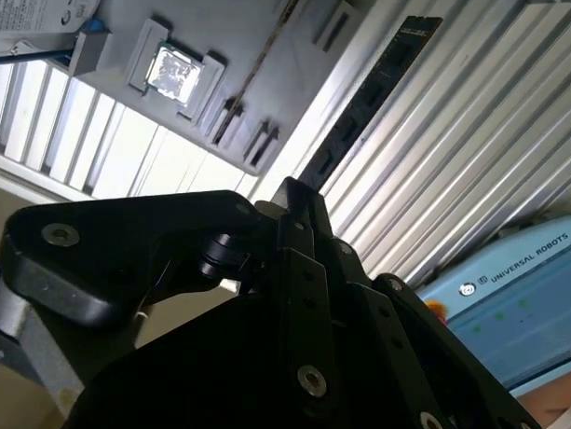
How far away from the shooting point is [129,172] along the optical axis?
34.4 cm

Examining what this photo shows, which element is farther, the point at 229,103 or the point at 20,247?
the point at 229,103

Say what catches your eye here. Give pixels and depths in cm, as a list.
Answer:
- ribbed worktop (473, 150): 33.9 cm
- ram (371, 95): 14.1 cm

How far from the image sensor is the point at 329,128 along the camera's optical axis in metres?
0.33

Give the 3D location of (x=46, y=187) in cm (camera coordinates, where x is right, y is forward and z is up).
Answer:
(-23.0, 35.1, 2.5)

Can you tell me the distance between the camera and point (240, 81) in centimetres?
29.7

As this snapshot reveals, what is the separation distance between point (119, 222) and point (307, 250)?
0.05m

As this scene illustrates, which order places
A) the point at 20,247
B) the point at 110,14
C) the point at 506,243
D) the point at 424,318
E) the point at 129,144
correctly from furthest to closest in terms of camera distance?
the point at 506,243 → the point at 129,144 → the point at 110,14 → the point at 424,318 → the point at 20,247

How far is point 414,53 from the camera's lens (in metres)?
0.13

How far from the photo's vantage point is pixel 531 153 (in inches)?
13.41

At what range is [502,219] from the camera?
37.5 centimetres

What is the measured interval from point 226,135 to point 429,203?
0.21m

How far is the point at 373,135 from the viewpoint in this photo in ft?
1.08

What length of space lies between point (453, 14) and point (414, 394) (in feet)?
1.01

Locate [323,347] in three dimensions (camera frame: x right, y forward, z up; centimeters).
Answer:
(0.7, 7.0, -2.5)

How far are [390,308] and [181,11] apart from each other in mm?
272

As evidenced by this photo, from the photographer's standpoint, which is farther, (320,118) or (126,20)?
(320,118)

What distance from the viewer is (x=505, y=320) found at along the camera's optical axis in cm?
40.1
